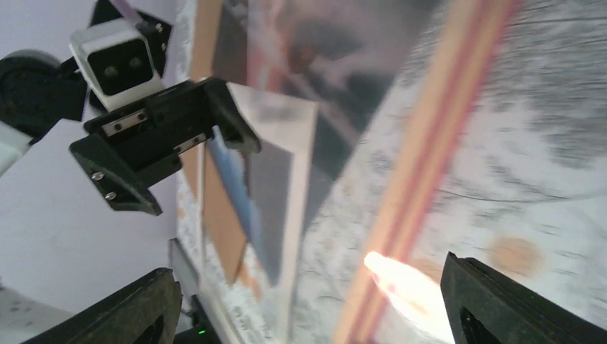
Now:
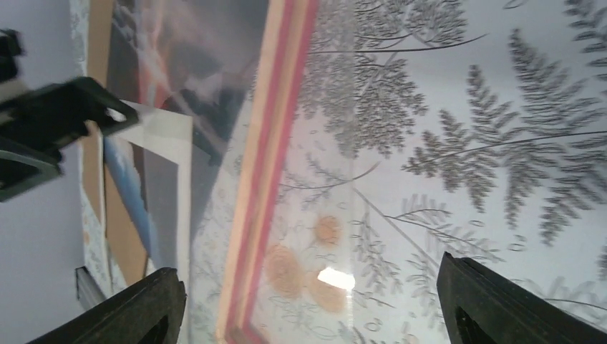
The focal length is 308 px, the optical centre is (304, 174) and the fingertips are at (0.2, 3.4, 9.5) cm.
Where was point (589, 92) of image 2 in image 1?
out of view
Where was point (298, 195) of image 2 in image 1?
[467, 206]
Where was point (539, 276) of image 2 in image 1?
out of view
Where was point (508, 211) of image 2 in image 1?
out of view
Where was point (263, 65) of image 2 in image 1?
[447, 37]
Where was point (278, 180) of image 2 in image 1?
[436, 185]
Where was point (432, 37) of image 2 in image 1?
out of view
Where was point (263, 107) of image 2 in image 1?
[437, 94]
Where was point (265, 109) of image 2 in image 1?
[440, 96]
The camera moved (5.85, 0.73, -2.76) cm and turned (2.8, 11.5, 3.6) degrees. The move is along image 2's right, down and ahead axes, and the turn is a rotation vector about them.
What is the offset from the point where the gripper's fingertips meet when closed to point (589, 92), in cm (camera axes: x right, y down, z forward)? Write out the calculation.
In image 1: out of view, so can't triangulate
Depth by eye ≈ 10.5 cm
Right of the camera = (x - centre x) × depth / focal length = (589 - 304) × 10.5 / 308 = 9.7 cm
Down from the camera = (y - centre y) × depth / focal length = (92 - 174) × 10.5 / 308 = -2.8 cm
From the fingertips = (right, down, depth) - fingertips = (9.7, -2.8, 10.5) - (0.2, 3.4, 9.5) = (9.5, -6.2, 1.0) cm
Between the fingers? no
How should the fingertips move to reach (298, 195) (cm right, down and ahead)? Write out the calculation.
In image 1: (467, 206)
Lens distortion: small
With the camera's turn undone = (467, 206) rotated by (-2.8, -11.5, -3.6) degrees = (397, 210)
Shift in x = 397 - 298 = 99 px
Pixels from centre = 397 - 304 = 93 px
Depth = (focal length × move right - pixels from centre × move ahead) / shift = (308 × 5.85 - 93 × (-2.76)) / 99 = (1801.8 - (-256.68)) / 99 = 2058.48 / 99 = 20.8 cm
Right of the camera = (x - centre x) × depth / focal length = (298 - 304) × 20.8 / 308 = -0.4 cm
Down from the camera = (y - centre y) × depth / focal length = (195 - 174) × 20.8 / 308 = 1.4 cm
From the fingertips = (right, down, depth) - fingertips = (-0.4, 1.4, 20.8) - (0.2, 3.4, 9.5) = (-0.6, -2.0, 11.3) cm
Between the fingers? no
